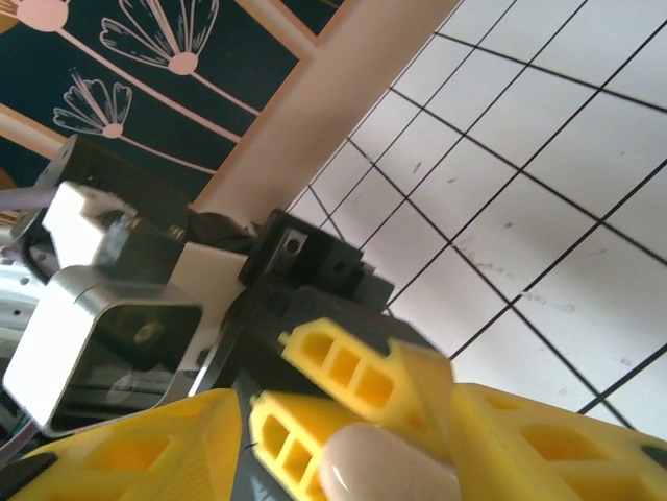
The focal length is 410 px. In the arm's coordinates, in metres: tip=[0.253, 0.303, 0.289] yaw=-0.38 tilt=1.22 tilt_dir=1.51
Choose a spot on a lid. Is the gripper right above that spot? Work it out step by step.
Lid: at (386, 471)
Spot straight below the gripper: (412, 429)
Error right in the picture: about 0.005 m, after correcting for the viewing angle (in raw pixels, the point is left of the landing spot)
Error up in the picture: about -0.013 m
Picture right, in the arm's axes = (cos(yaw), sin(yaw)) = (cos(-0.38), sin(-0.38)) = (0.929, -0.371)
Picture up, in the arm's axes = (-sin(yaw), cos(yaw)) = (0.371, 0.929)
Move = error right * picture right + error up * picture up = 0.005 * (0.929, -0.371) + (-0.013) * (0.371, 0.929) = (0.000, -0.014) m
Goal = tip + move = (0.253, 0.303) + (0.000, -0.014) = (0.253, 0.289) m
Distance to move = sqrt(0.000^2 + (-0.014)^2) = 0.014 m
Lined up (within 0.02 m)? 0.014 < 0.02, so yes
